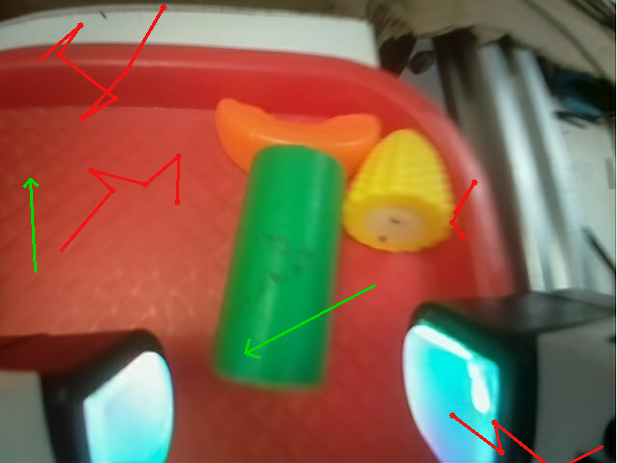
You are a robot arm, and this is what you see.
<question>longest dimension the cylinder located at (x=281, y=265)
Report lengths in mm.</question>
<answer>67 mm</answer>
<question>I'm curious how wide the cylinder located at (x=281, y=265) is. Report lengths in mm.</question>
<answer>28 mm</answer>
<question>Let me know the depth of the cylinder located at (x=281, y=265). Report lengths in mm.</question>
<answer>83 mm</answer>
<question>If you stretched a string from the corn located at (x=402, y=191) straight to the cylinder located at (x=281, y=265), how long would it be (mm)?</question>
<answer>40 mm</answer>
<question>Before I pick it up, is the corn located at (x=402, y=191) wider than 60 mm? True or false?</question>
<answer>False</answer>
